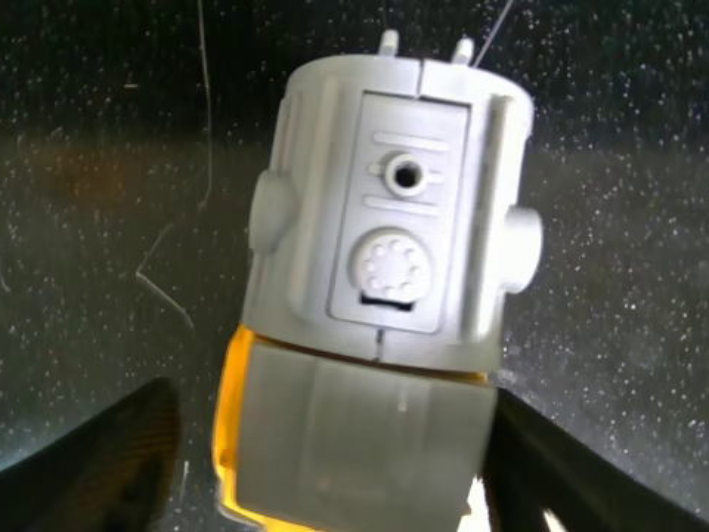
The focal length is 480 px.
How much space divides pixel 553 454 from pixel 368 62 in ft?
0.219

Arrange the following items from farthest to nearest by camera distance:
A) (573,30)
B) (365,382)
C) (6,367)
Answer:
(573,30)
(6,367)
(365,382)

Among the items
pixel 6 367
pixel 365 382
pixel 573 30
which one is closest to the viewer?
pixel 365 382

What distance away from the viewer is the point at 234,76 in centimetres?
14.6

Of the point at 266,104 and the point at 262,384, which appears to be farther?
the point at 266,104

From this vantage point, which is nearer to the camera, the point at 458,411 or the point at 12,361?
the point at 458,411

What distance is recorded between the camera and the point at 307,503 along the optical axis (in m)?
0.081

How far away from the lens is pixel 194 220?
0.142 meters

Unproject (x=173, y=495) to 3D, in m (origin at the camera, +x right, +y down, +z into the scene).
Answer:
(-0.033, 0.042, 0.084)

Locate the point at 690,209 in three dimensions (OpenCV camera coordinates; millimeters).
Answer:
(99, -17, 152)

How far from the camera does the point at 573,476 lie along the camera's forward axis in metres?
0.066

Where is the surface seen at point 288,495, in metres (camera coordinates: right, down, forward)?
(-0.011, 0.039, 0.081)

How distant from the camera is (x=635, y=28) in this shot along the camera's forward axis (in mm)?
156

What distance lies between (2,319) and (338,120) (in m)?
0.125

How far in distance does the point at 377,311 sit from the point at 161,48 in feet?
0.395

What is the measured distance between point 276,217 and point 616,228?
4.46 inches

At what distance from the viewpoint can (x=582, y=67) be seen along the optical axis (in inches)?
6.06

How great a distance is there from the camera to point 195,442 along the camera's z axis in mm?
136

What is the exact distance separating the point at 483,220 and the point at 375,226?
1.8 centimetres

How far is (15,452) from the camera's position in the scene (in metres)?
0.132

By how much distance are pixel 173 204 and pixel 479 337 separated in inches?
4.01

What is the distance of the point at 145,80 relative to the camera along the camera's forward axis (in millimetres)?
145
